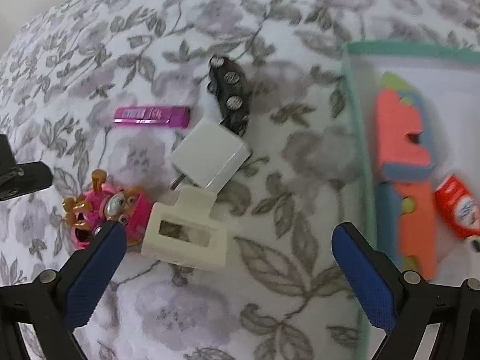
The white charger width? Tell me briefly.
Around 0.044 m across.

Give the 3D distance separating the white charger at (210, 156) and the black toy car at (229, 98). Tell me briefly.
Around 0.043 m, point to point.

What depth would a depth sensor at the camera report for the black toy car? Answer in a sentence.
The camera is 0.176 m from the black toy car.

What's the distance between the floral blanket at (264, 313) and the magenta bar at (152, 116)? Tell me briefly.
Close to 0.178 m.

